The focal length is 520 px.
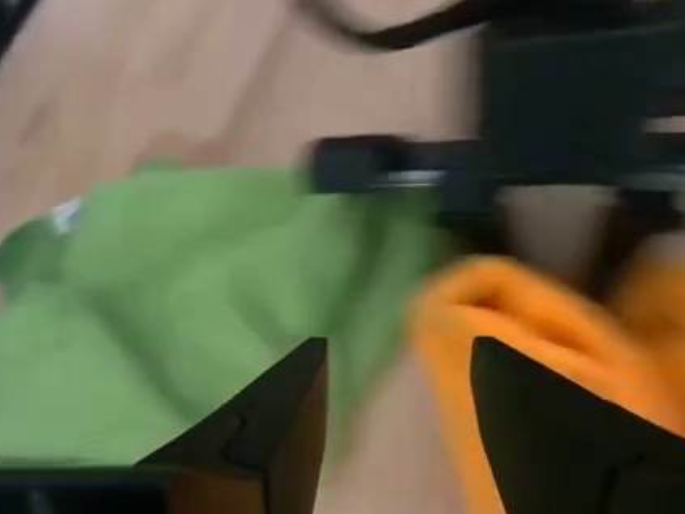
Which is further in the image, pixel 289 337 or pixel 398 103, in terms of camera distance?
pixel 398 103

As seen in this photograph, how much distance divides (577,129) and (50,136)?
31.1 cm

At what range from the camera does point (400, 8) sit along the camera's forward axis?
0.300m

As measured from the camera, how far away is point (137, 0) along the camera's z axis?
357 mm

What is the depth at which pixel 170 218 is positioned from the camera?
0.260 metres

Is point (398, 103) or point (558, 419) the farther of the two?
point (398, 103)

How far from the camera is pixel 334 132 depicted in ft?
0.918

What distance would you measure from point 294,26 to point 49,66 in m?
0.170

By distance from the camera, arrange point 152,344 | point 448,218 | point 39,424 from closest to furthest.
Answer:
1. point 448,218
2. point 39,424
3. point 152,344

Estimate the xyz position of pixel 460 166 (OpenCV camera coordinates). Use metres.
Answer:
(0.042, -0.032, 0.184)

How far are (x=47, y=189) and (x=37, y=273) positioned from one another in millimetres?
65

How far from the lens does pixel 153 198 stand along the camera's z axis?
26.3 cm

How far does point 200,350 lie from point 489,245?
127mm

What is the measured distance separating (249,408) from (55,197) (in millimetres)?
288

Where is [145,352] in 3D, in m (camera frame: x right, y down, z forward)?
(-0.085, 0.041, 0.227)

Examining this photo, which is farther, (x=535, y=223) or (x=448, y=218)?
(x=535, y=223)

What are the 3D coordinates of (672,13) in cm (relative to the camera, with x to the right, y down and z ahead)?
(7.6, -5.6, 11.6)

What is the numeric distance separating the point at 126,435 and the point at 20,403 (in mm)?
54

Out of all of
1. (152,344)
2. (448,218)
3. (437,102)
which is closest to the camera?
(448,218)

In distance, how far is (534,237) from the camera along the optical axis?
23.3 cm

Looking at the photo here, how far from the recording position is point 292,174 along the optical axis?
25.5 cm

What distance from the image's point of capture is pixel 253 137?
29.1 cm

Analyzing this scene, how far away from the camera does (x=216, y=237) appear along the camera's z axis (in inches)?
9.96
